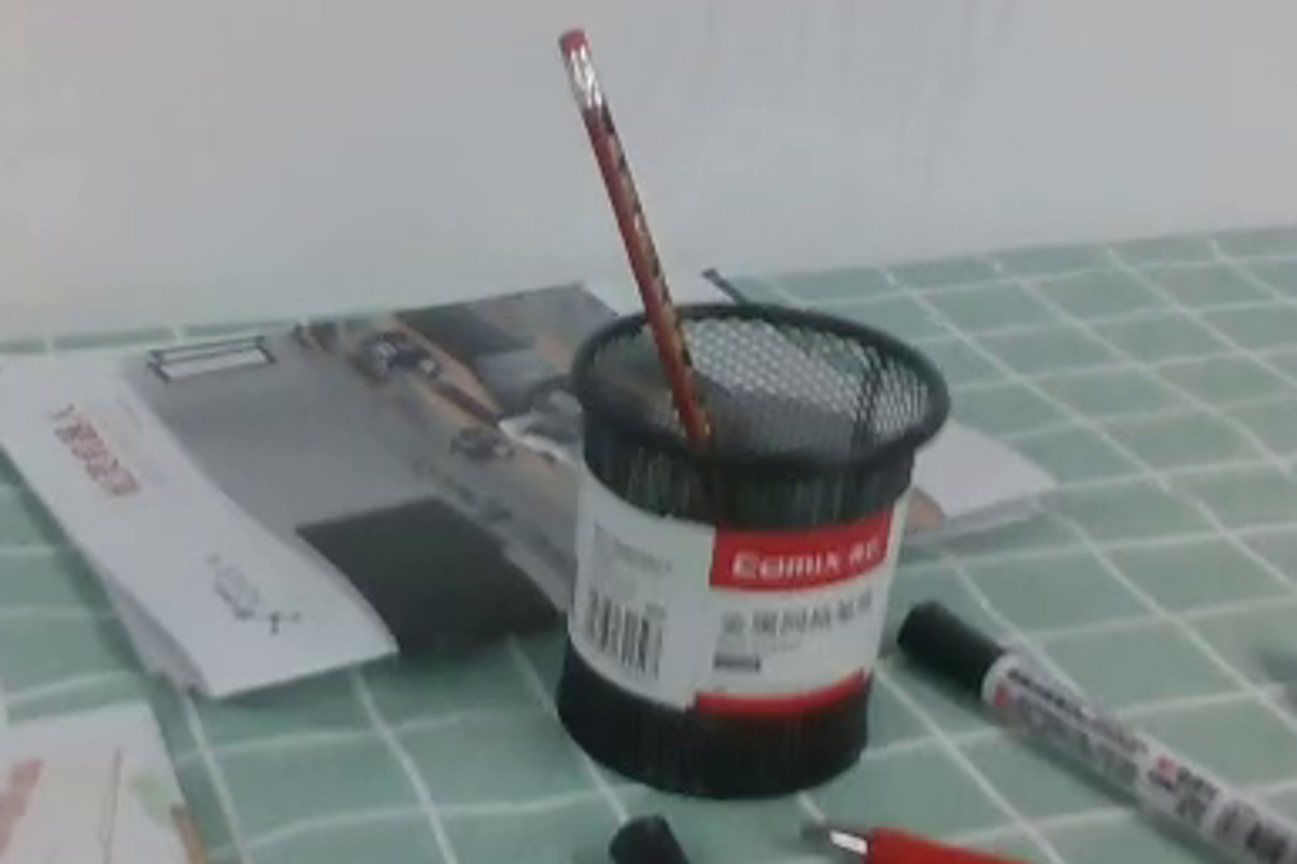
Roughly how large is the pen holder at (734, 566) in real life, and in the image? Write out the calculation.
Actual size ≈ 13.1 cm
Opposite edges: (739, 794), (765, 307)
Apparent size = √((765 - 739)² + (794 - 307)²) = 488 px
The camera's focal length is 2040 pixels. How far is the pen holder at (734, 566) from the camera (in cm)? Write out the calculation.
Depth = focal length × actual size / apparent size = 2040 × 13.1 / 488 = 54.8 cm
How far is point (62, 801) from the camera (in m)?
0.496
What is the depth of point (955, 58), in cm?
84.7
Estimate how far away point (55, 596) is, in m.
0.624
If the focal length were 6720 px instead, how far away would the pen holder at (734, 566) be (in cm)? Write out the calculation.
Depth = focal length × actual size / apparent size = 6720 × 13.1 / 488 = 180.4 cm
